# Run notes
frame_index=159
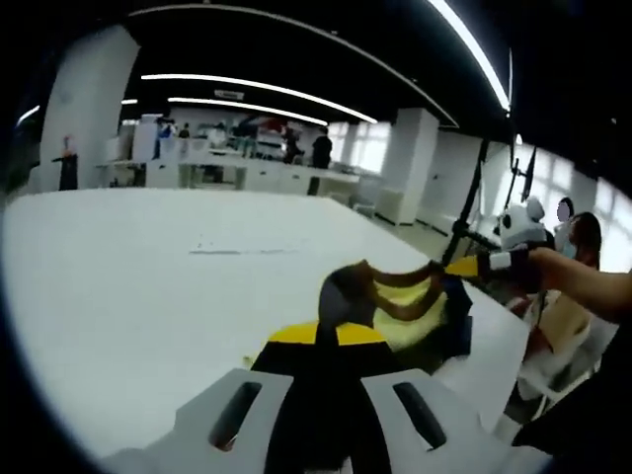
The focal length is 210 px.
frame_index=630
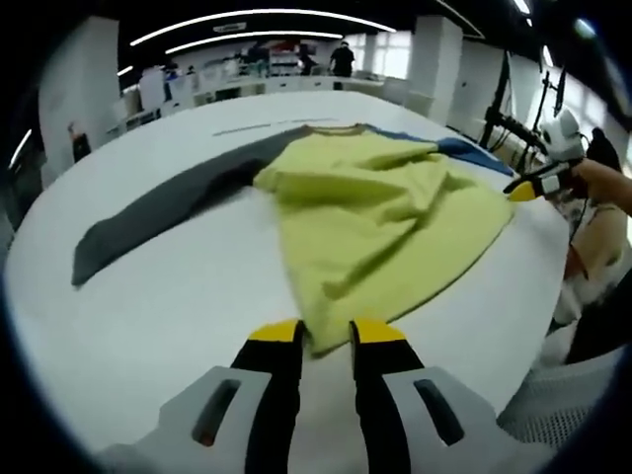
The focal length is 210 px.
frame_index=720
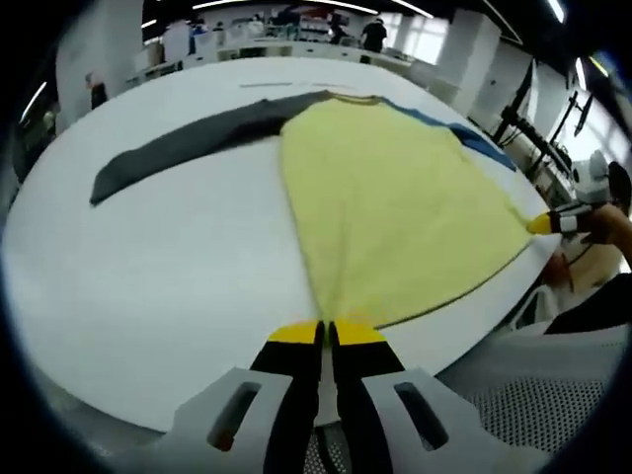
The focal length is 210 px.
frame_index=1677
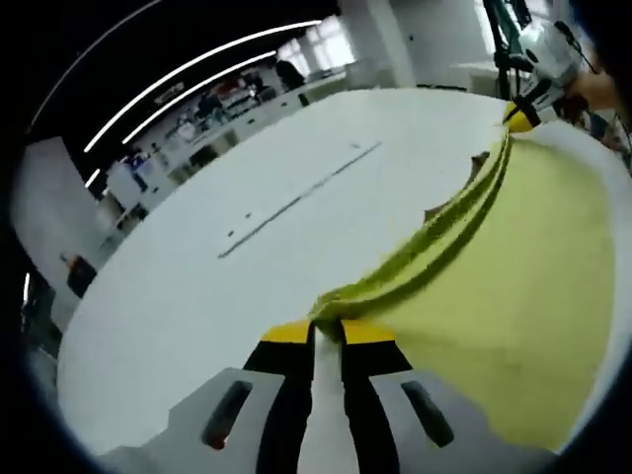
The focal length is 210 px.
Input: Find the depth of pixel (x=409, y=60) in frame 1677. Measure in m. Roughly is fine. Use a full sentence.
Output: Pixel (x=409, y=60) in frame 1677 lies at roughly 2.9 m from the camera.
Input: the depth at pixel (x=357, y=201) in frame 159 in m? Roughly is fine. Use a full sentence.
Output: The distance between the lens and pixel (x=357, y=201) in frame 159 is 2.5 m.
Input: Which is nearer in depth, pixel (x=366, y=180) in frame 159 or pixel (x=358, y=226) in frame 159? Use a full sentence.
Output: When pixel (x=366, y=180) in frame 159 and pixel (x=358, y=226) in frame 159 are compared by distance to the camera, the closer is pixel (x=358, y=226) in frame 159.
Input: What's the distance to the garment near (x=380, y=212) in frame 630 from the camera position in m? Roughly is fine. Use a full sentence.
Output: Measured from the camera, the garment near (x=380, y=212) in frame 630 is 0.2 m away.
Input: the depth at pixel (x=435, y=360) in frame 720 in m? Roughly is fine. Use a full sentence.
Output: Seen from the camera, pixel (x=435, y=360) in frame 720 lies at a depth of 0.1 m.
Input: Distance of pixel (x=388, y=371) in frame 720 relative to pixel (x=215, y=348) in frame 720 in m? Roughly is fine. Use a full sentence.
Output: The real-world distance between pixel (x=215, y=348) in frame 720 and pixel (x=388, y=371) in frame 720 is approximately 0.1 m.
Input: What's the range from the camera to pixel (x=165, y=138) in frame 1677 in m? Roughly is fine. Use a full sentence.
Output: Looking through the camera, pixel (x=165, y=138) in frame 1677 is about 4.0 m away.
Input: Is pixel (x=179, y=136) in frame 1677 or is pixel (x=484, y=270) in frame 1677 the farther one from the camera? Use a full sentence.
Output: From the camera's viewpoint, the farther of pixel (x=179, y=136) in frame 1677 and pixel (x=484, y=270) in frame 1677 is pixel (x=179, y=136) in frame 1677.
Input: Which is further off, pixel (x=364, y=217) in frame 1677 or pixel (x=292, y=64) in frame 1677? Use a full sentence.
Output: Of pixel (x=364, y=217) in frame 1677 and pixel (x=292, y=64) in frame 1677, the one with the larger depth is pixel (x=292, y=64) in frame 1677.
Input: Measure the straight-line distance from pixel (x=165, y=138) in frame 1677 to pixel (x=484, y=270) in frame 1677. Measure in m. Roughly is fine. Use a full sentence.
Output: In the real scene, pixel (x=165, y=138) in frame 1677 and pixel (x=484, y=270) in frame 1677 are separated by 6.4 m, point to point.
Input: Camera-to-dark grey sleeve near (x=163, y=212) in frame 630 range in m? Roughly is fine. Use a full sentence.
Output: The camera sees the dark grey sleeve near (x=163, y=212) in frame 630 at a depth of 0.2 m.
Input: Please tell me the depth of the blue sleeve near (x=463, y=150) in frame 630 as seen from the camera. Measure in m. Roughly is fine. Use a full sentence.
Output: The blue sleeve near (x=463, y=150) in frame 630 is at a depth of 0.4 m.
